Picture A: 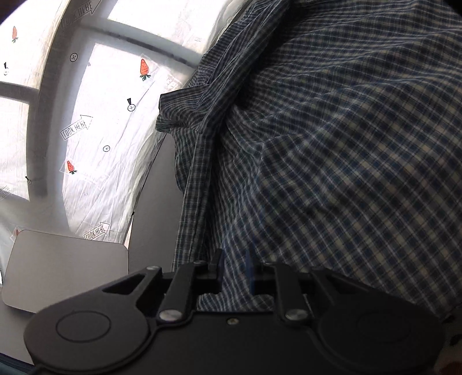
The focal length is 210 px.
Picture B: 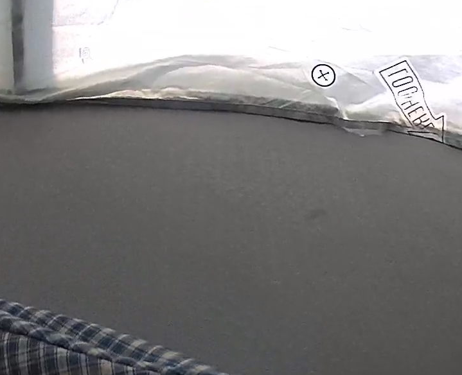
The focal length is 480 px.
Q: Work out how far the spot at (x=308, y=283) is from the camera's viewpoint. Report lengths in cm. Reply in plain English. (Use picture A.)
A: 8.4 cm or so.
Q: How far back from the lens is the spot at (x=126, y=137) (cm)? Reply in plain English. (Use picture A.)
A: 71.4 cm from the camera.
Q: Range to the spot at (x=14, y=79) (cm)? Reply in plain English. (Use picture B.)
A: Maybe 52.9 cm.
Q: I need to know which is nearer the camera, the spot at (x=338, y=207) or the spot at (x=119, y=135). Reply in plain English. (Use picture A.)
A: Closer: the spot at (x=338, y=207)
